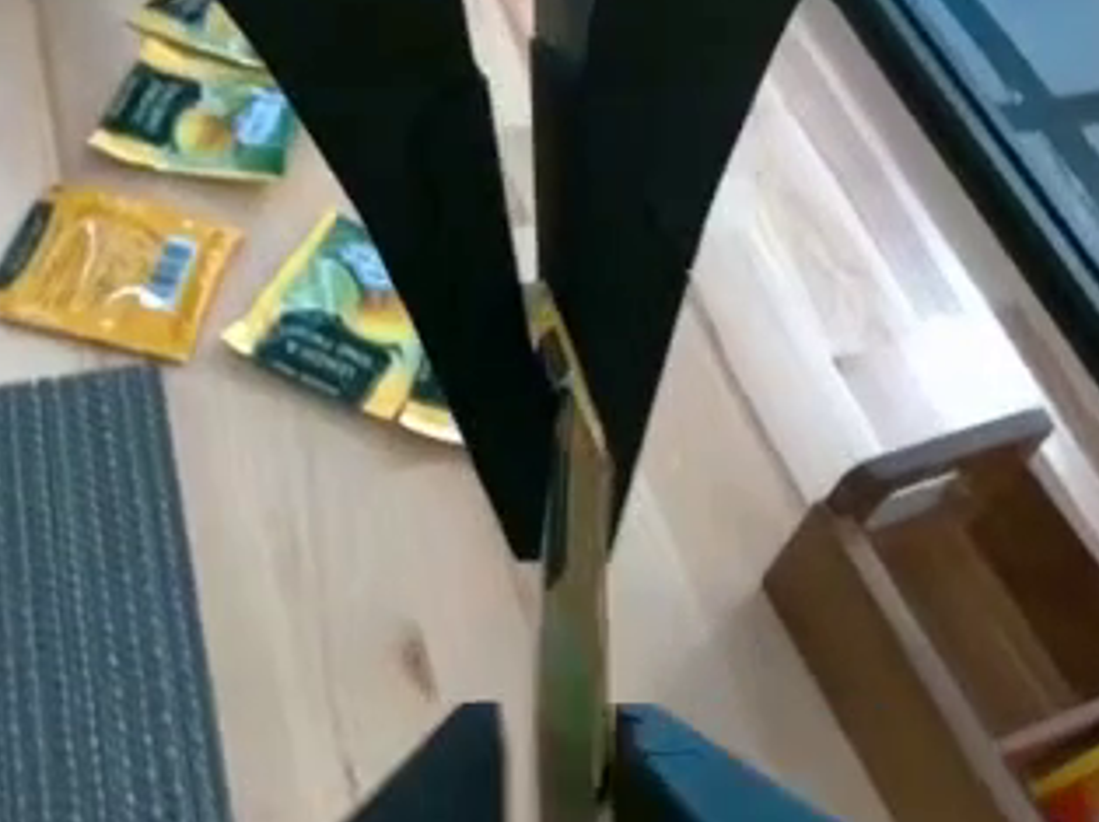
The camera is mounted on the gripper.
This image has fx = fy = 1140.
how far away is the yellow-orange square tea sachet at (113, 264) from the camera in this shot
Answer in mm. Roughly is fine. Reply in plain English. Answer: In this image, the depth of the yellow-orange square tea sachet at (113, 264) is roughly 399mm.
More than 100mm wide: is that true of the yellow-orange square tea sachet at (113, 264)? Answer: no
